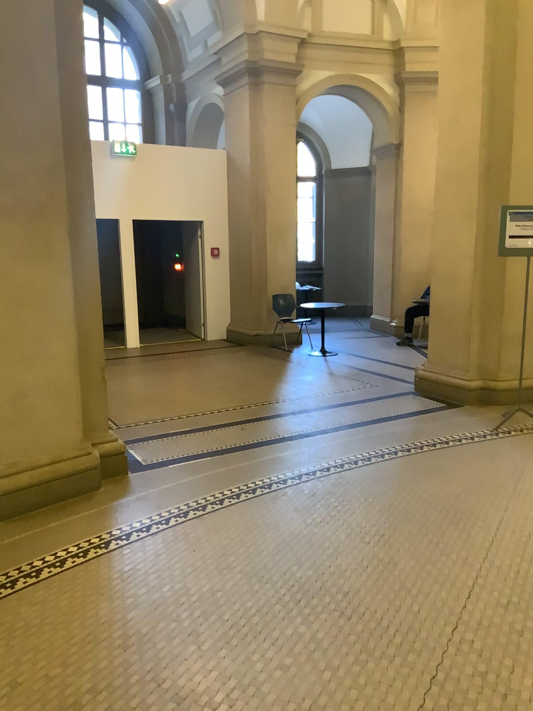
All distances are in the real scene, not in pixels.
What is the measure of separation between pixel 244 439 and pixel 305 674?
2598 millimetres

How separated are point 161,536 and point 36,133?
2.34 meters

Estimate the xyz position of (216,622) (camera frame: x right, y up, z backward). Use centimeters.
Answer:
(-20, -112, -242)

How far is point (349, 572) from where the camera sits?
277 cm

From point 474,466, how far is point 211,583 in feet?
7.11

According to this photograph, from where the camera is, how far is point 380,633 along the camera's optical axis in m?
2.33

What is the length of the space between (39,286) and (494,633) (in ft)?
9.55

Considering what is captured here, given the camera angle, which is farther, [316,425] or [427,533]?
[316,425]

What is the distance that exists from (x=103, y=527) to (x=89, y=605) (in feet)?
2.39

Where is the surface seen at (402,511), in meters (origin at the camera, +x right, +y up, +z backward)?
(0.79, -0.94, -3.39)

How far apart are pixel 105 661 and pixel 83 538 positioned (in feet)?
3.27

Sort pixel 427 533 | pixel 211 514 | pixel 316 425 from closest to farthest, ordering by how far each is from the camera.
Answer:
pixel 427 533 < pixel 211 514 < pixel 316 425

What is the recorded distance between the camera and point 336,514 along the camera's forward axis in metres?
3.38

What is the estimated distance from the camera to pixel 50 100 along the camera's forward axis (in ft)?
11.0

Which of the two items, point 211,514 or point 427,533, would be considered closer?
point 427,533

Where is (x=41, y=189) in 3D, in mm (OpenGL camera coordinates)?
(-1288, 914, -3396)

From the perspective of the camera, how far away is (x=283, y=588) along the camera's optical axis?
104 inches

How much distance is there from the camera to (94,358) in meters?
3.87

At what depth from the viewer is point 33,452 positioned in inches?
139

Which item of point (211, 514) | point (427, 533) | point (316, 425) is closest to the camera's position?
point (427, 533)

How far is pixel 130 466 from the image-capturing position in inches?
161

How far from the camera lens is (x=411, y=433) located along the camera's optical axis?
4.70 m
